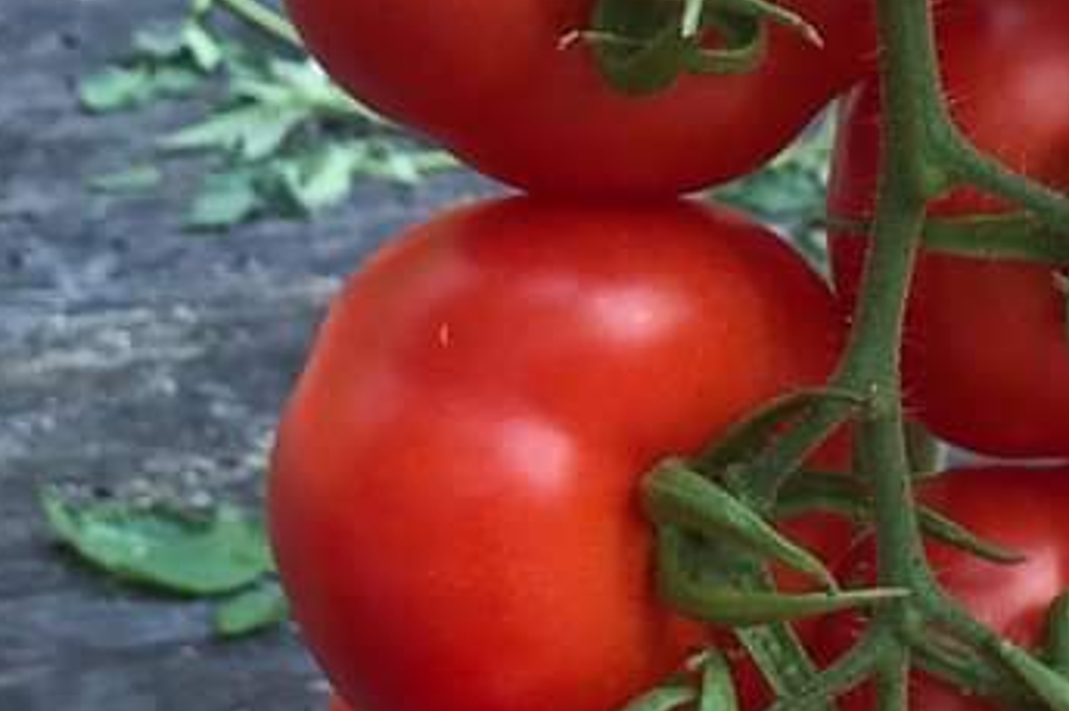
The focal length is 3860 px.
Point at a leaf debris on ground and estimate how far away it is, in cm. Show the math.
Pixel: (178, 554)
Edges: (41, 504), (287, 600)
Size in pixels = sqrt((287 - 41)^2 + (600 - 504)^2) = 264 px
Real size ≈ 5.8 cm
Depth = focal length * real size / size in pixels = 3860 * 5.8 / 264 = 84.8 cm
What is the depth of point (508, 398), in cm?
46.3
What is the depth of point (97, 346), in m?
0.954
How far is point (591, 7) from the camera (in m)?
0.447
